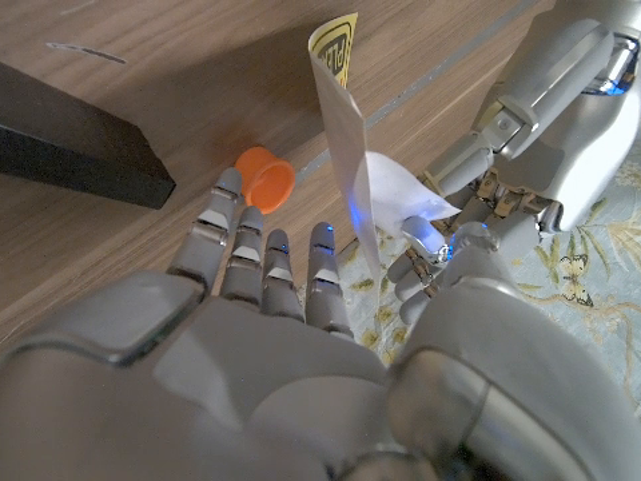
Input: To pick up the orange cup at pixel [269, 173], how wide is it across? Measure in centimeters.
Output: 6.0 centimeters or so.
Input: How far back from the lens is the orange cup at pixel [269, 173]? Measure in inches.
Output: Estimated at 11.5 inches.
